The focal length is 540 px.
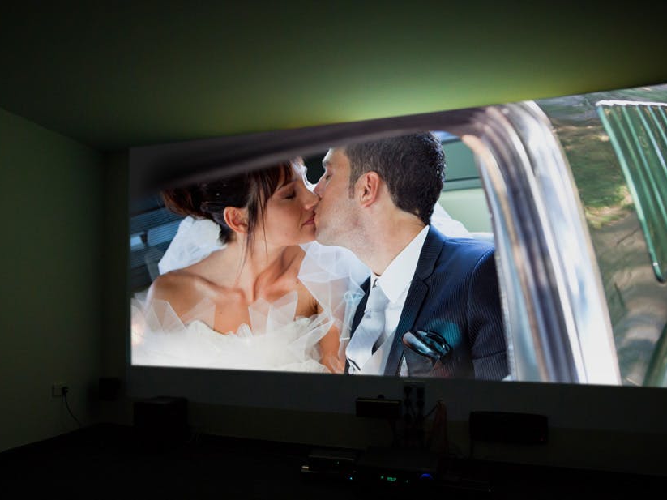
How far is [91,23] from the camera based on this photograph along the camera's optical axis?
2.70 meters

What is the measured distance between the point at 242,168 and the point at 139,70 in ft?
4.30

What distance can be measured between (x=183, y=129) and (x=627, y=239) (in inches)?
131

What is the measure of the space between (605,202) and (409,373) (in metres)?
1.74

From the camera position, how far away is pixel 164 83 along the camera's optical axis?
345 centimetres

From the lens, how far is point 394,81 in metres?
3.46

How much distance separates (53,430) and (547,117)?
4.41m

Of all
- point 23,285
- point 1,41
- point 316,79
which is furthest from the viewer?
point 23,285

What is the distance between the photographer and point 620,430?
345cm

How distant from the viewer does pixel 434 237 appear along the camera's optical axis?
388cm

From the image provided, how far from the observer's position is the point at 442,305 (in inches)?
149

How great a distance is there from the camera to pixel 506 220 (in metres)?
3.72

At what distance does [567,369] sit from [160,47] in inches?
126

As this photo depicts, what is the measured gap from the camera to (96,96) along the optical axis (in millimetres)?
3630

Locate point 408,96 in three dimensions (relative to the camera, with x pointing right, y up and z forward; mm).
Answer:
(513, 1053, 3699)

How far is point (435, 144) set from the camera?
12.9 feet

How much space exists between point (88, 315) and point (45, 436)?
105 cm

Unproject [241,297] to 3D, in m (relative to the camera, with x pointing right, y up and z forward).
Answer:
(-0.74, -0.38, 4.31)

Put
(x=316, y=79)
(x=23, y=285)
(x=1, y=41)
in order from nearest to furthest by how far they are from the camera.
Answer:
1. (x=1, y=41)
2. (x=316, y=79)
3. (x=23, y=285)

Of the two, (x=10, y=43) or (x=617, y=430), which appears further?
(x=617, y=430)

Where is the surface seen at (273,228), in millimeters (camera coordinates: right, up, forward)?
(-485, 175, 4305)

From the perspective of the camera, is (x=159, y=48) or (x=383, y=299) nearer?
(x=159, y=48)
